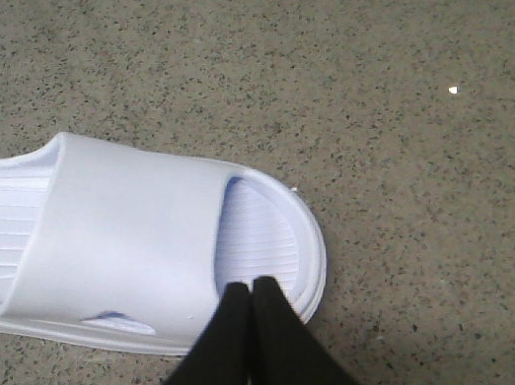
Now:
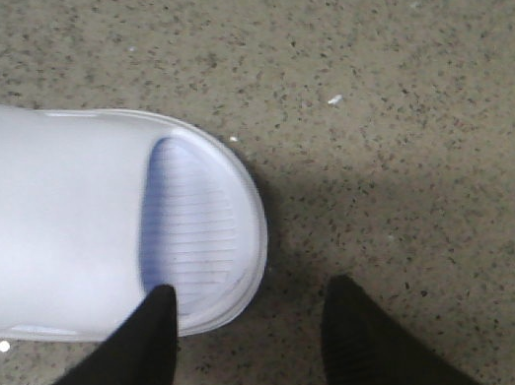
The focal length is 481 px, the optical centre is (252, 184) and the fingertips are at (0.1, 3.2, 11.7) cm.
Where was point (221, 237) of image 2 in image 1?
[284, 261]
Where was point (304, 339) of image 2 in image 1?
[359, 370]
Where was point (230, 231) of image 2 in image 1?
[291, 257]
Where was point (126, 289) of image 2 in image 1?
[203, 288]
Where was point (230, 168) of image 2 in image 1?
[293, 202]
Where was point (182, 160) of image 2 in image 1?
[251, 197]
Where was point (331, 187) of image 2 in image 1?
[384, 233]
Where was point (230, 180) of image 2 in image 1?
[293, 212]
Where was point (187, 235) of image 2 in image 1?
[254, 260]
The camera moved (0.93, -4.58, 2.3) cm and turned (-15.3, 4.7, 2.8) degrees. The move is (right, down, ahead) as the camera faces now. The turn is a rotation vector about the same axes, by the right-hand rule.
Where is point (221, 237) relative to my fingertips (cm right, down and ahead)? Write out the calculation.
Match in image 1: (284, 261)
Lens distortion: small
Corrected for the turn = (284, 261) rotated by (15.3, -4.7, -2.8) degrees = (245, 131)
Disparity in y = 131 − 237 = -106 px
Pixels from centre = 131 − 184 = -53 px
Depth = (focal length × move down − pixels from centre × move ahead) ÷ disparity = (481 × (-4.58) − (-53) × 2.3) ÷ (-106) = (-2202.98 − (-121.9)) ÷ (-106) = -2081.08 ÷ (-106) = 19.6 cm
Right of the camera = (x − centre x) × depth ÷ focal length = (221 − 252) × 19.6 ÷ 481 = -1.3 cm
Down from the camera = (y − centre y) × depth ÷ focal length = (237 − 184) × 19.6 ÷ 481 = 2.2 cm
Offset = (right, down, depth) − fingertips = (-1.3, 2.2, 19.6) − (0.1, 3.2, 11.7) = (-1.4, -1.0, 7.9) cm
Is that point where the fingertips would close? no
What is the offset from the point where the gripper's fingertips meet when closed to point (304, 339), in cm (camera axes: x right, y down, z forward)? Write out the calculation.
Match in image 1: (359, 370)
Lens distortion: small
Corrected for the turn = (359, 370) rotated by (15.3, -4.7, -2.8) degrees = (318, 228)
Disparity in y = 228 − 339 = -111 px
Pixels from centre = 228 − 184 = 44 px
Depth = (focal length × move down − pixels from centre × move ahead) ÷ disparity = (481 × (-4.58) − 44 × 2.3) ÷ (-111) = (-2202.98 − 101.2) ÷ (-111) = -2304.18 ÷ (-111) = 20.8 cm
Right of the camera = (x − centre x) × depth ÷ focal length = (304 − 252) × 20.8 ÷ 481 = 2.2 cm
Down from the camera = (y − centre y) × depth ÷ focal length = (339 − 184) × 20.8 ÷ 481 = 6.7 cm
Offset = (right, down, depth) − fingertips = (2.2, 6.7, 20.8) − (0.1, 3.2, 11.7) = (2.1, 3.5, 9.1) cm
Is that point where the fingertips would close? no
